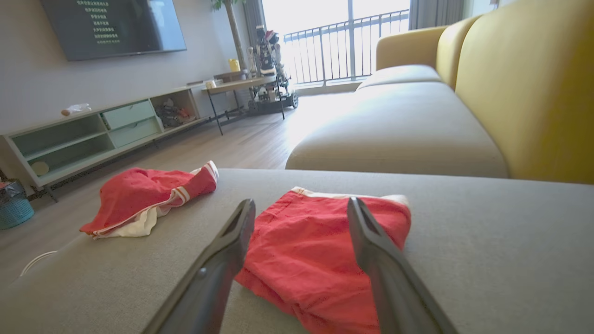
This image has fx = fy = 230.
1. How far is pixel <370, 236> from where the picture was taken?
approx. 8.3 centimetres
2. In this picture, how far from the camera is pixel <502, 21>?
approx. 64.7 centimetres
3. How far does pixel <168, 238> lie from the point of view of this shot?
approx. 33.6 centimetres
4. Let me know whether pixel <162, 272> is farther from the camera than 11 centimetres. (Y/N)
Y
